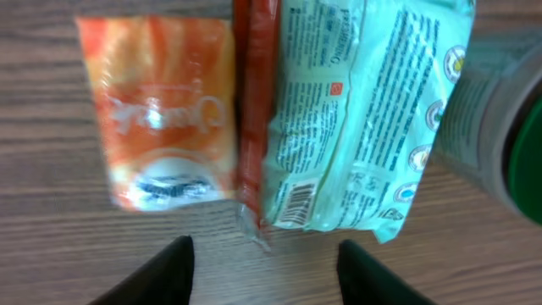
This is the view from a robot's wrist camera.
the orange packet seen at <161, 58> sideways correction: left 3.7 cm
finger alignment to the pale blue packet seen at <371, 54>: right 3.8 cm, up 6.2 cm
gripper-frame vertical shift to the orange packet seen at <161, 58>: up 6.1 cm
